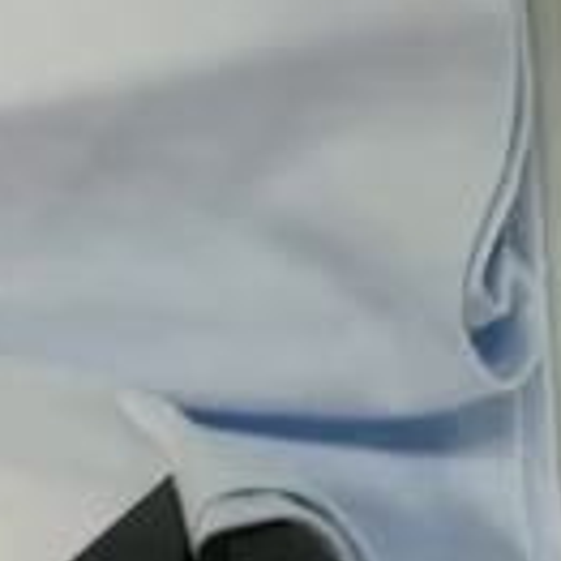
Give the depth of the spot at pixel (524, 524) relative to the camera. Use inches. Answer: 9.0
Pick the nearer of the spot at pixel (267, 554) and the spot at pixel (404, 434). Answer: spot at pixel (267, 554)
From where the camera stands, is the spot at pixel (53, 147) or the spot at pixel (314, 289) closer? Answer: spot at pixel (314, 289)
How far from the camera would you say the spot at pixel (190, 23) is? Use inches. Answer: 9.8
